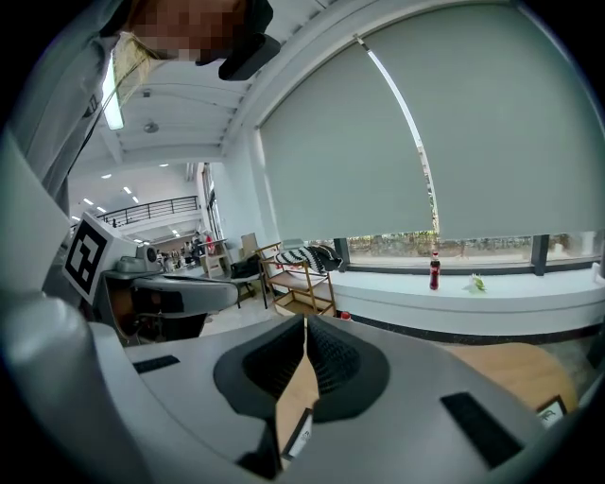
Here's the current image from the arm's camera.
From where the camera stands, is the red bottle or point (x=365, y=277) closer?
The red bottle.

